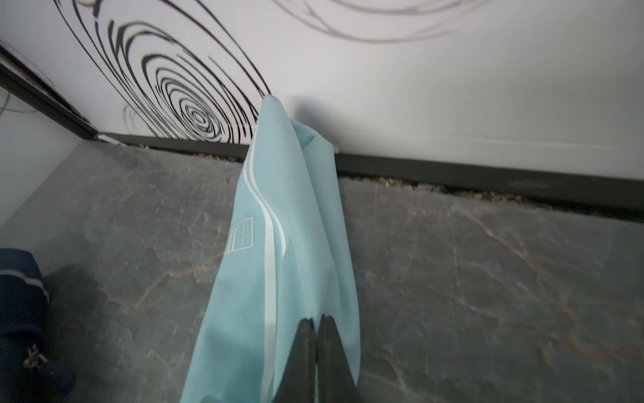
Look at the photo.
Q1. How much further along its pointing direction must the tool tip go to reach the level of the cloth at (262, 269)? (Unit: millimetres)
A1. 56 mm along the approach axis.

Q2. State the lateral offset of the cloth at (262, 269) with respect to the gripper tips. (Unit: millimetres)
A2. About 34 mm left, I think.

